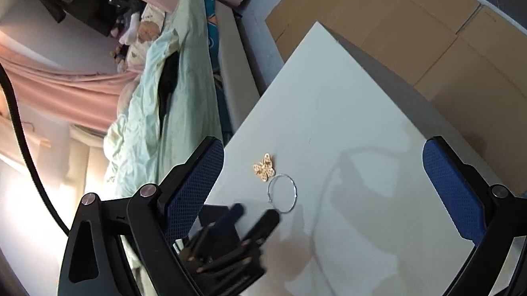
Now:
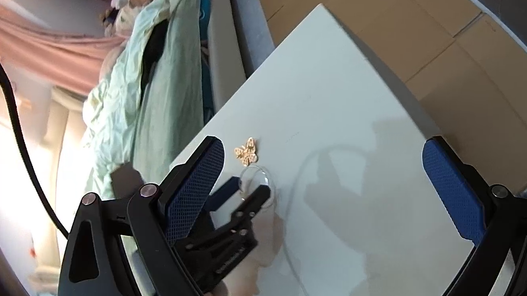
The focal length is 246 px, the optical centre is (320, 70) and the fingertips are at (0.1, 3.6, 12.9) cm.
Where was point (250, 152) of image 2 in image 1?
[267, 167]
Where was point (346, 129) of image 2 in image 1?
[357, 133]
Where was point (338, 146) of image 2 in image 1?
[355, 149]
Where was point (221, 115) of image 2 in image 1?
[238, 136]
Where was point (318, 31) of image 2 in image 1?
[318, 46]
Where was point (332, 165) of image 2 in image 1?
[354, 167]
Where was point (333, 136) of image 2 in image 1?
[346, 141]
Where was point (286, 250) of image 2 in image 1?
[317, 257]
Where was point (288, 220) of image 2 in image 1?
[317, 224]
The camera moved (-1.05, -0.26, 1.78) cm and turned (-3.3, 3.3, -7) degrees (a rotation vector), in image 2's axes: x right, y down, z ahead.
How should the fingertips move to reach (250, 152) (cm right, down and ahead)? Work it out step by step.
Same point in image 1: (267, 167)
Lens distortion: small
With the camera's turn undone = (267, 167) rotated by (3.3, -3.3, 7) degrees = (243, 144)
Shift in y = 144 - 152 = -8 px, too small to triangulate
Estimated depth ≈ 28.0 cm
Right of the camera ≈ -8.7 cm
Down from the camera ≈ 10.1 cm
Offset = (right, down, depth) - fingertips = (-8.7, 10.1, 28.0) - (0.1, 3.6, 12.9) = (-8.8, 6.5, 15.1) cm
If I closed now, would that point be between the fingertips? no
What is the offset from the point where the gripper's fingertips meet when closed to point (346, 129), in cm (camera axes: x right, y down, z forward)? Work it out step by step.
Same point in image 1: (357, 133)
Lens distortion: too large to triangulate
Estimated depth ≈ 21.7 cm
Right of the camera = (x - centre x) * depth / focal length = (346 - 320) * 21.7 / 246 = 2.3 cm
Down from the camera = (y - centre y) * depth / focal length = (129 - 70) * 21.7 / 246 = 5.2 cm
Offset = (right, down, depth) - fingertips = (2.3, 5.2, 21.7) - (0.1, 3.6, 12.9) = (2.2, 1.6, 8.8) cm
If I closed now, would that point be between the fingertips? no
